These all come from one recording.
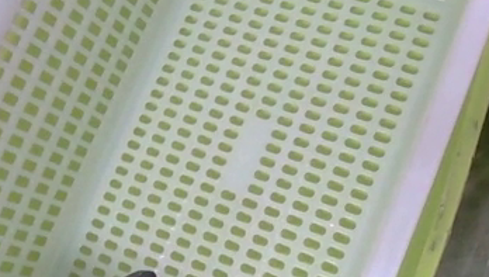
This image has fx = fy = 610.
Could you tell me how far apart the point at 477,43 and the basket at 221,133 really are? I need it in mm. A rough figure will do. 190
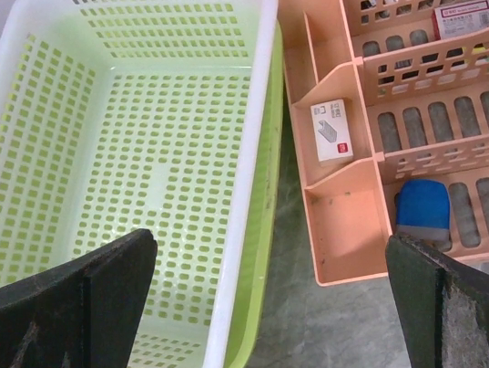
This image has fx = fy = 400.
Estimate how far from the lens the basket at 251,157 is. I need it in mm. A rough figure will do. 290
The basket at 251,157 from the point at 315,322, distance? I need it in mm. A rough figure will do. 167
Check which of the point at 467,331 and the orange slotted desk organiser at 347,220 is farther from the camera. orange slotted desk organiser at 347,220
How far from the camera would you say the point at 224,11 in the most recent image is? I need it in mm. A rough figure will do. 369
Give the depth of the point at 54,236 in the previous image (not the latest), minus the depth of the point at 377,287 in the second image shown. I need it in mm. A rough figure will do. 79
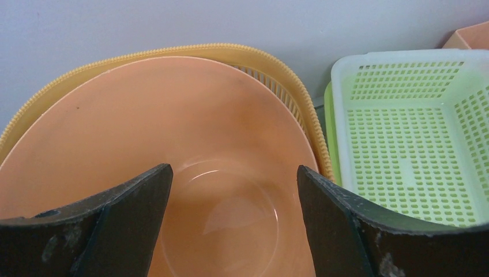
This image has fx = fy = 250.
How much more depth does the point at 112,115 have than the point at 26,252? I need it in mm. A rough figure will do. 162
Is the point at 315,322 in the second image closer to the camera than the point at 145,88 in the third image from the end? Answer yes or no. Yes.
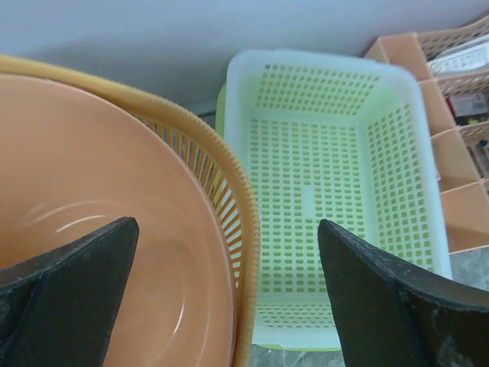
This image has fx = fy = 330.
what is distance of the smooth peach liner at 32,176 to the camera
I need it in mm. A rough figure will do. 196
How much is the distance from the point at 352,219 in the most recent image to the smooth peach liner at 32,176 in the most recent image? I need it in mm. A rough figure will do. 405
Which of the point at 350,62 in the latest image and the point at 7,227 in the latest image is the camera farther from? point at 350,62 in the latest image
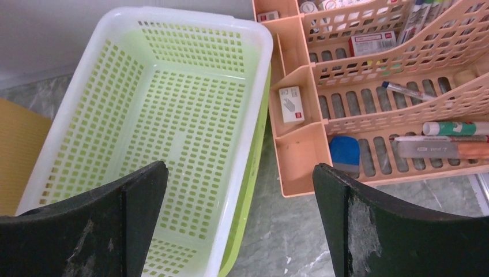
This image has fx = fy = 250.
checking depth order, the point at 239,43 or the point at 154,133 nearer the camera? point at 239,43
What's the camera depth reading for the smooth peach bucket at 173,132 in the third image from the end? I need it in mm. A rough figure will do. 244
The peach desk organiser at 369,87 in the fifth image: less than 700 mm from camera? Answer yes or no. Yes.
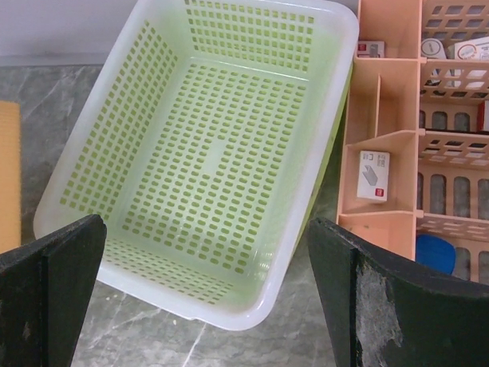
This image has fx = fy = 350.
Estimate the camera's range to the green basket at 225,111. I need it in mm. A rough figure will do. 466
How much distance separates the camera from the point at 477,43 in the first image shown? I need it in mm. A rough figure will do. 265
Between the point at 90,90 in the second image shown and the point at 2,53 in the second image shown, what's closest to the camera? point at 2,53 in the second image shown
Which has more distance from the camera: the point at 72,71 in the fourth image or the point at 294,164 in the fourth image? point at 294,164 in the fourth image
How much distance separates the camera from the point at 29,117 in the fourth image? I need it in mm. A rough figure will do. 179
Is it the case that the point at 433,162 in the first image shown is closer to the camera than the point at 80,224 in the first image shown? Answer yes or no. Yes.
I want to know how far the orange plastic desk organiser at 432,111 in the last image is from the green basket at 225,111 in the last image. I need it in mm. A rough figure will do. 255
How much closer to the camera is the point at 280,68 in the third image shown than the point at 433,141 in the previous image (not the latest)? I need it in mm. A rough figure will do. 173
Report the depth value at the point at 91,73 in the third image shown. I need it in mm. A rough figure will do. 205
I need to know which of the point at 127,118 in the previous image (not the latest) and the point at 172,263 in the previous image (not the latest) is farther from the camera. point at 127,118 in the previous image (not the latest)
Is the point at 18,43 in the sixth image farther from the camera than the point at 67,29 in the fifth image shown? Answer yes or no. Yes.
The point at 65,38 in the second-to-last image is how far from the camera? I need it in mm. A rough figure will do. 431
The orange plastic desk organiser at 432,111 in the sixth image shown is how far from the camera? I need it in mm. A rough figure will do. 433
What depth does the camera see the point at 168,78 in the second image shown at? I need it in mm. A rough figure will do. 458
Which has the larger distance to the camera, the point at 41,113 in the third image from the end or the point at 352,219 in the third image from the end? point at 352,219 in the third image from the end
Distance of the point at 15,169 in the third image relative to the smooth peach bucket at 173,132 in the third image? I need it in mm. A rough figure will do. 120
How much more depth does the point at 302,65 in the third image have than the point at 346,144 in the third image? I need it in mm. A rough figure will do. 65
